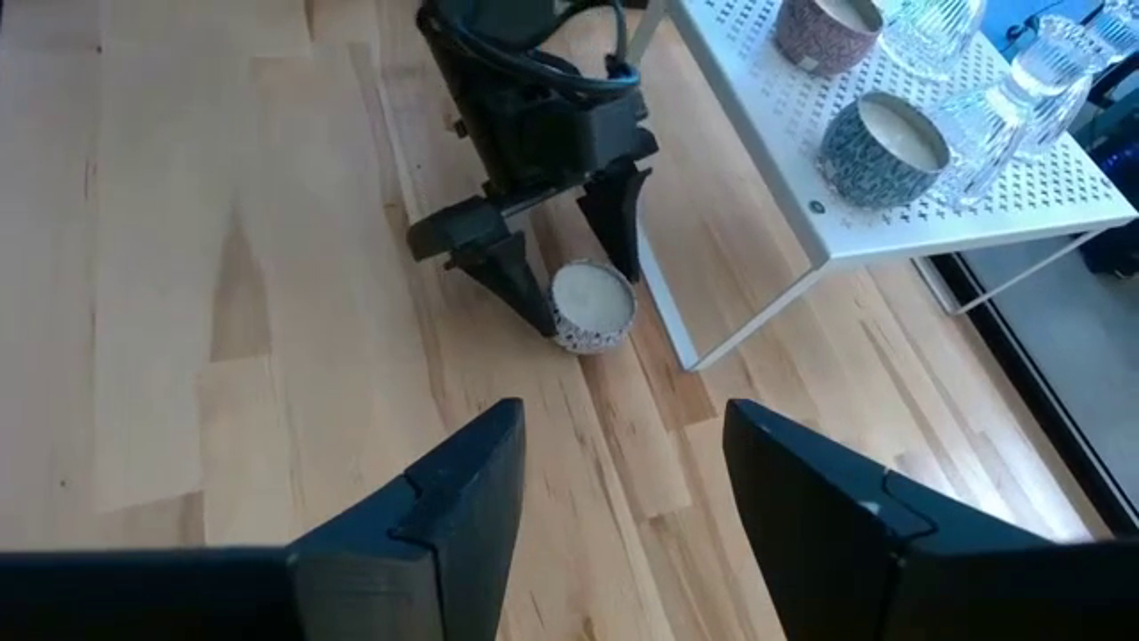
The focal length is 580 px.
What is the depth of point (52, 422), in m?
0.28
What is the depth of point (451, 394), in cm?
35.3
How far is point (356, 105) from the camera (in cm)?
43.9
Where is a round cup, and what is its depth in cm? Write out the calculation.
Location: (828, 29)
Endpoints: (776, 38), (876, 38)
Size in the image = 876 - 776 = 100 px
Actual size ≈ 5.8 cm
Depth = focal length × actual size / size in the image = 580 × 5.8 / 100 = 33.6 cm
